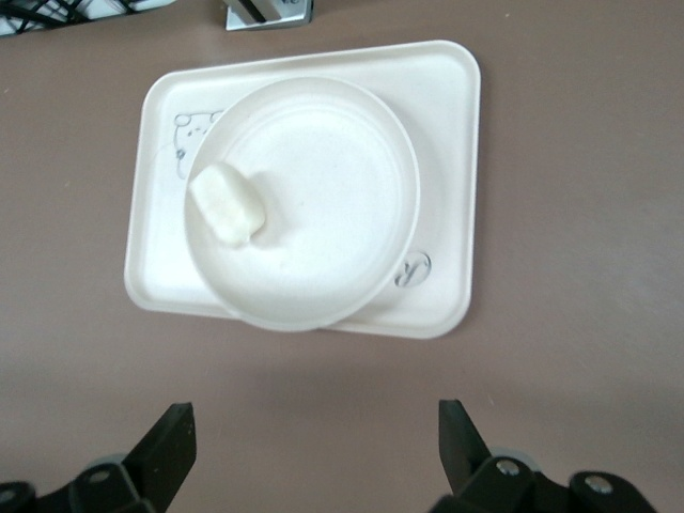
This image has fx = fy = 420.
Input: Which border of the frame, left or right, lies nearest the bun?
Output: left
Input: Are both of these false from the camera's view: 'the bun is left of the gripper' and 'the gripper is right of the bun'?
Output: no
